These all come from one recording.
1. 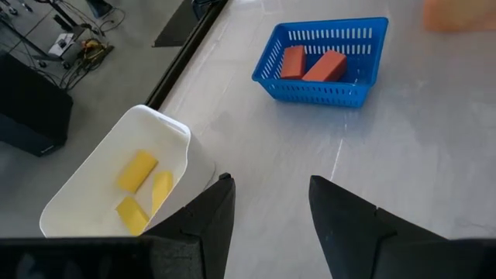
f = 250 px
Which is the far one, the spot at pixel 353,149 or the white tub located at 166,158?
the white tub located at 166,158

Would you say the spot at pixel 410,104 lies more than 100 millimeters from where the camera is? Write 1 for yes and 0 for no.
1

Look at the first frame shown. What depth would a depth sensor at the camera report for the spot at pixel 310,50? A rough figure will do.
388 millimeters

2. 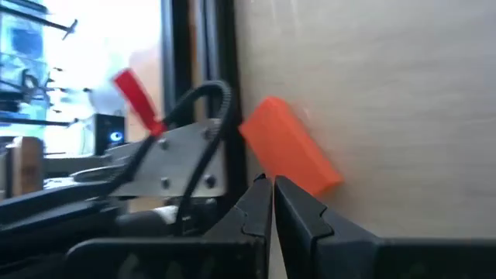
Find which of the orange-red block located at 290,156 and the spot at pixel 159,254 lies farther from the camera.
the orange-red block located at 290,156

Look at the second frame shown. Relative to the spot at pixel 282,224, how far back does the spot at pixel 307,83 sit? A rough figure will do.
56 millimeters

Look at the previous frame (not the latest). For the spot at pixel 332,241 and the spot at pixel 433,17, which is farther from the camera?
the spot at pixel 433,17

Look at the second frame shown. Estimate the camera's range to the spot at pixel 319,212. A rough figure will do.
71 millimeters

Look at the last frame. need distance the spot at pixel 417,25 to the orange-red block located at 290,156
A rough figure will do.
84 millimeters

